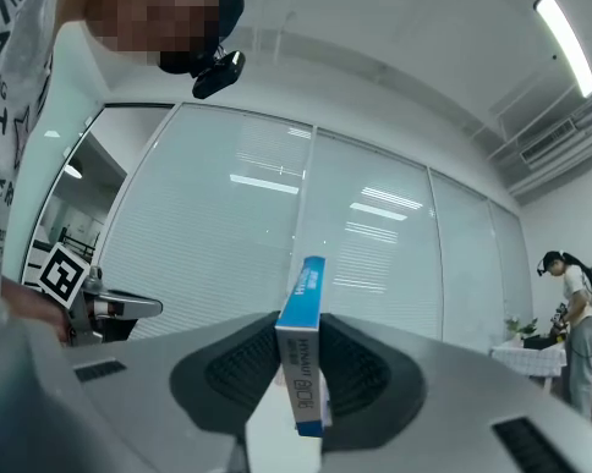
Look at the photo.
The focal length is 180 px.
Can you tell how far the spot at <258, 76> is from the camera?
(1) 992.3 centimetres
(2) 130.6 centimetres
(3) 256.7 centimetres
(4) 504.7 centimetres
(2)
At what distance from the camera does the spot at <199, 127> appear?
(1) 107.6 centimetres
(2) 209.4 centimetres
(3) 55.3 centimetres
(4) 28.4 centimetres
(1)
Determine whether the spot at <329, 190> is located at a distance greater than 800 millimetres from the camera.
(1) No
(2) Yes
(2)
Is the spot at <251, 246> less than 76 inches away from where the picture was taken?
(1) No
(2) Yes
(2)
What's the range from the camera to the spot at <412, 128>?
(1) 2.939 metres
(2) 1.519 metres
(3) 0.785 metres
(2)
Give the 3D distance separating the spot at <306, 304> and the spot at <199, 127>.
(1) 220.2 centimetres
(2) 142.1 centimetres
(2)
